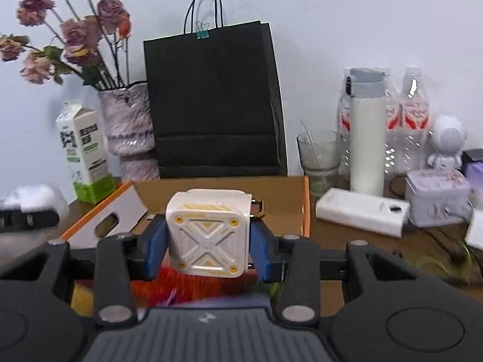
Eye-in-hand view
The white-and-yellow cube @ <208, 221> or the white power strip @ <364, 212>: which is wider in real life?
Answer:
the white power strip
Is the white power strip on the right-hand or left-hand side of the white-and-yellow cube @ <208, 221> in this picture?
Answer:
right
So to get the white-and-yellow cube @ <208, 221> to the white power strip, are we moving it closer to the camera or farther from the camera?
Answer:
farther
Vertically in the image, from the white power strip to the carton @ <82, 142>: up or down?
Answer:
up
